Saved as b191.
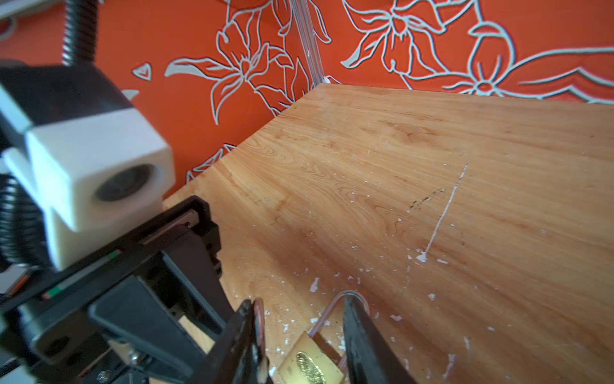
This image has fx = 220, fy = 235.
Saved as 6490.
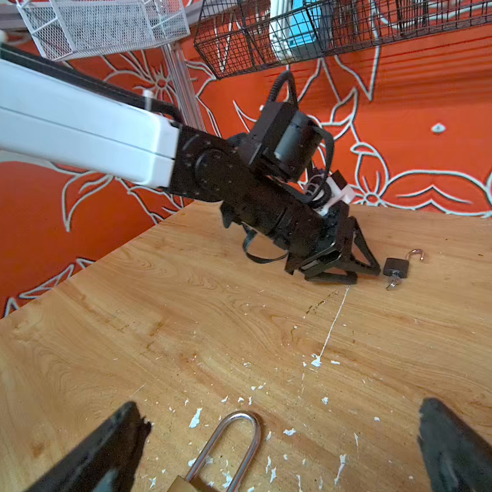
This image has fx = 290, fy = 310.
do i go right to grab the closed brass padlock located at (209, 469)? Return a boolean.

false

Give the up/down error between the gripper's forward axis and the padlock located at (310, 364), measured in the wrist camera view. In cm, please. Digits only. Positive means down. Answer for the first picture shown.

16.5

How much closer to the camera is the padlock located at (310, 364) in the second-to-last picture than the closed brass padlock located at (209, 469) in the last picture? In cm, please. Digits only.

4.3

